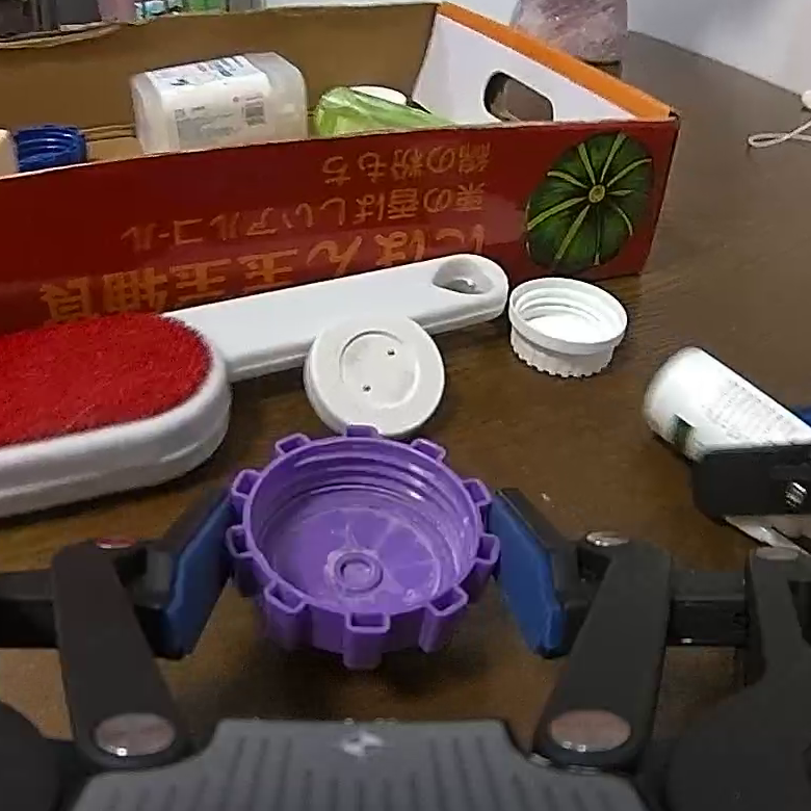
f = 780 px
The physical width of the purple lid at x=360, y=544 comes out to 0.047 m.
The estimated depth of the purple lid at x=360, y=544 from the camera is 0.150 m.
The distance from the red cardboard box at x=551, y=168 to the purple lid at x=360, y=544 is 0.167 m.
